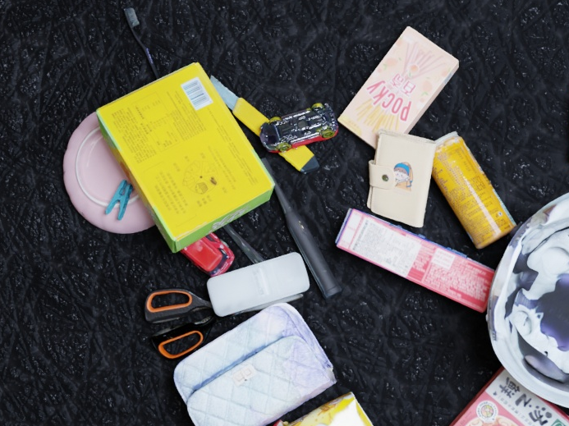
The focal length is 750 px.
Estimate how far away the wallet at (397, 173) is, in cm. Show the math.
Edge pixels: (406, 134), (392, 220)
Physical size ≈ 11.3 cm
Size in the image = sqrt((406 - 392)^2 + (220 - 134)^2) = 87 px
Distance = focal length * physical size / size in the image = 750 * 11.3 / 87 = 97.4 cm
